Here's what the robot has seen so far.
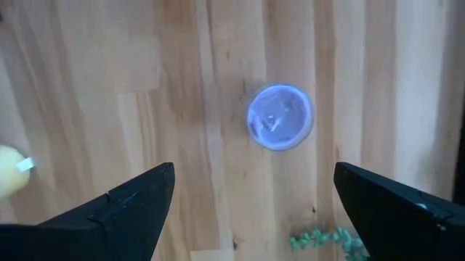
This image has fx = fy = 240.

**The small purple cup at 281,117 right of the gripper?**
yes

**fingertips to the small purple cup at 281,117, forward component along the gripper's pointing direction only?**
About 8.1 cm along the axis.

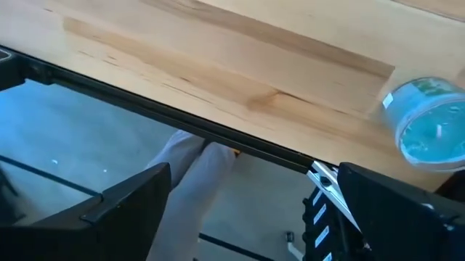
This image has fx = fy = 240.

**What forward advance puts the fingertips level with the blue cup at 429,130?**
3.9 cm or so.

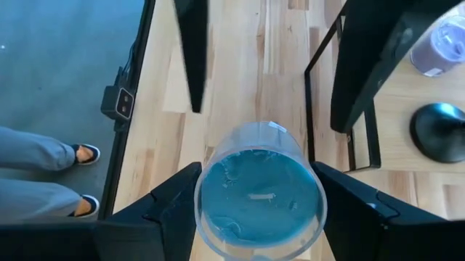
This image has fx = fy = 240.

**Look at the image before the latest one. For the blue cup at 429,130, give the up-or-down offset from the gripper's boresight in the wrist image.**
0.5 cm up in the tool frame.

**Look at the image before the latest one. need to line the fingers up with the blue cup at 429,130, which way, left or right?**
My answer: right.

